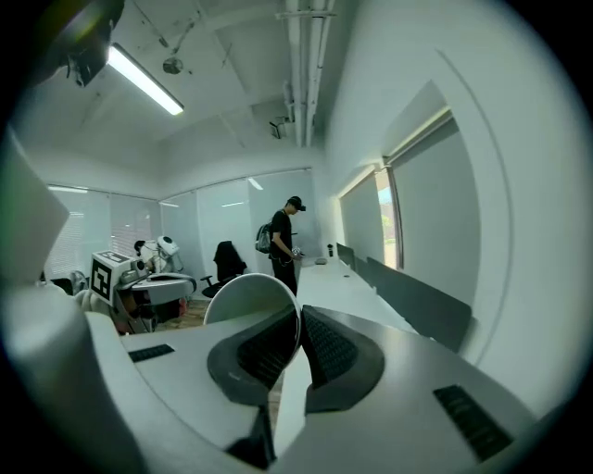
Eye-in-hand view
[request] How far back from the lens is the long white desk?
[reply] 1.46 m
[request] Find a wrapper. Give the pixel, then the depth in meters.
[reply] Not in the image
